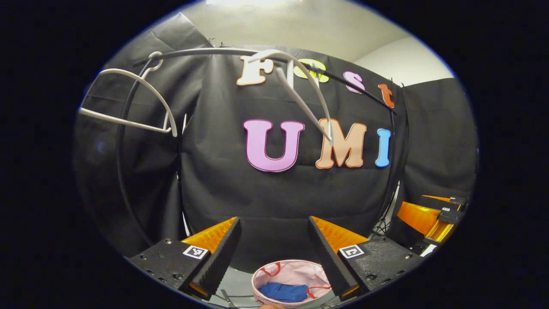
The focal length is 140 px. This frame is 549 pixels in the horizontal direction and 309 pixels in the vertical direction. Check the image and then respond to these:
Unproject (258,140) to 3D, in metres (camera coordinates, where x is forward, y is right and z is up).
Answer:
(0.640, -0.074, 0.086)

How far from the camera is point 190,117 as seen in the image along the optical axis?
0.583 m

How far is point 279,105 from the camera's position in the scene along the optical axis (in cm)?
64.4

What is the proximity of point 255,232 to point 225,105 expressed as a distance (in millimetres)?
783

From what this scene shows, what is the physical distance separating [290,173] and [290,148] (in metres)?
0.135

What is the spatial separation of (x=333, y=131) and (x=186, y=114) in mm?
757

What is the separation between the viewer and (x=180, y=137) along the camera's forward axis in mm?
569

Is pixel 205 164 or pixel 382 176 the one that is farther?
pixel 382 176

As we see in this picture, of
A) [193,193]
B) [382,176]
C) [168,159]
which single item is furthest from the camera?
[382,176]

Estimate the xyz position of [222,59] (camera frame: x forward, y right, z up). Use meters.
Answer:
(0.610, -0.326, 0.695)

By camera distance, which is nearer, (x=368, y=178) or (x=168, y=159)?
(x=168, y=159)

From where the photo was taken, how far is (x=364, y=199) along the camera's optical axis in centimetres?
69.7

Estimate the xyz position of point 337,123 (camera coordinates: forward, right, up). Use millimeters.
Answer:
(655, 335, 198)

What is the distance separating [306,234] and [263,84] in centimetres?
99.1

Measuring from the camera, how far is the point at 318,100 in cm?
65.4

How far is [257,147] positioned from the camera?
64.2 centimetres

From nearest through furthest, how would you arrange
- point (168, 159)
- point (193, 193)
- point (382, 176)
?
point (168, 159)
point (193, 193)
point (382, 176)

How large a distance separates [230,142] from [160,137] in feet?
1.120

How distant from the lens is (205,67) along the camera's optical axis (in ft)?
1.896

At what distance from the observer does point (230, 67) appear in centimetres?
62.0

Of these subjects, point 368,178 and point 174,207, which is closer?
point 174,207

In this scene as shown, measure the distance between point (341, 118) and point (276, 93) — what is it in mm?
384

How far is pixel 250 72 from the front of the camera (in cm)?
62.8
